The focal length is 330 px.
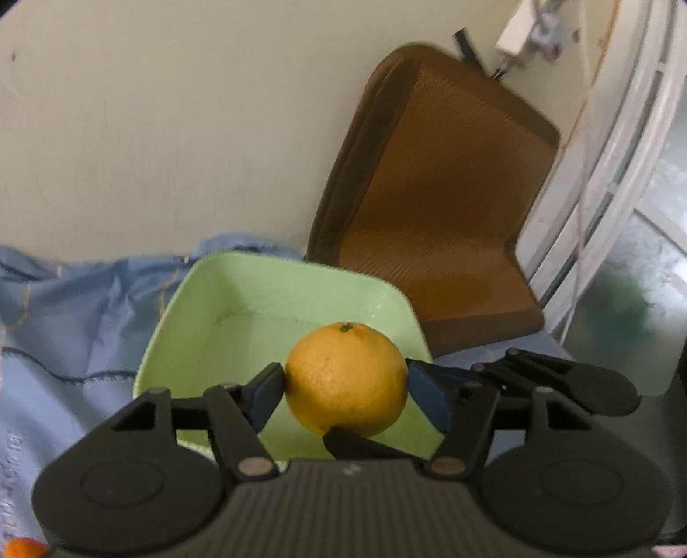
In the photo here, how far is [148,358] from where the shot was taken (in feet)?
0.489

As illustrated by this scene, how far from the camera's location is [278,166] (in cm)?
27.5

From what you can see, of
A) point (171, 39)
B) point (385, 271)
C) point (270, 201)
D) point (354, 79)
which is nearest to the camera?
point (171, 39)

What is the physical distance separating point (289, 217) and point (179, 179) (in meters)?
0.114

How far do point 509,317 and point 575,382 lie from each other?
27.8cm

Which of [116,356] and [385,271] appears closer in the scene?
[116,356]

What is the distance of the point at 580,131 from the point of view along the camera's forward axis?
0.399 metres

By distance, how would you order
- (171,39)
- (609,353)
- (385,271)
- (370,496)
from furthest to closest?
(609,353) → (385,271) → (171,39) → (370,496)

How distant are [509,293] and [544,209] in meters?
0.183

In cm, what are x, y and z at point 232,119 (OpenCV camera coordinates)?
(-8.9, -12.9, 23.0)

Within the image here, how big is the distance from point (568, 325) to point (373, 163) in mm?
437

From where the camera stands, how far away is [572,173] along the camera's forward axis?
0.428 m

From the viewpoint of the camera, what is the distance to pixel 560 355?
368 millimetres

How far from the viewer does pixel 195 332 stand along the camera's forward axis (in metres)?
0.215

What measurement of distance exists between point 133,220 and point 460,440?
29.1cm

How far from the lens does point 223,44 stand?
0.185 metres

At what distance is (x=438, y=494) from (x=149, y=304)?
26.7 cm

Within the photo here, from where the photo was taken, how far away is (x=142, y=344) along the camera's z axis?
0.683ft

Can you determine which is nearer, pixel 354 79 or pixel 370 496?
pixel 370 496

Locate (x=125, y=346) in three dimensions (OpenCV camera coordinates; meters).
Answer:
(-0.163, 0.048, 0.200)

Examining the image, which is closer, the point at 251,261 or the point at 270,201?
the point at 251,261

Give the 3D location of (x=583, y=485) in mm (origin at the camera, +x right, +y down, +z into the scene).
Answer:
(47, 40, 41)

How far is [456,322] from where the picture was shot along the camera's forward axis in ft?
1.130
